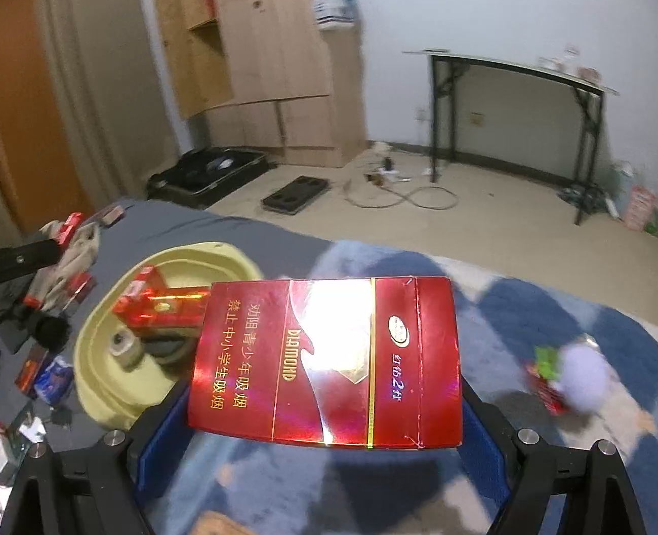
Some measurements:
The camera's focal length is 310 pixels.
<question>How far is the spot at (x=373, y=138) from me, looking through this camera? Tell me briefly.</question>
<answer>1.96 m.</answer>
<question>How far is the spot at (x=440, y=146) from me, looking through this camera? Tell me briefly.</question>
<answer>1.74 m.</answer>
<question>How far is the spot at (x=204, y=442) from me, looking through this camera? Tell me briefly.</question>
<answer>0.25 m.</answer>
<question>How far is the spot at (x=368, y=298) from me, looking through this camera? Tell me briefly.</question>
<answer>0.10 m.</answer>
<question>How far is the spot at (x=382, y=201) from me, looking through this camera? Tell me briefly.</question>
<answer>1.41 m.</answer>
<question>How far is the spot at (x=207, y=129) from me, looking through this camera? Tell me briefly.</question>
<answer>2.04 m.</answer>
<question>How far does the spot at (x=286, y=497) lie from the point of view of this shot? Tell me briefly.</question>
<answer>About 0.20 m from the camera.</answer>
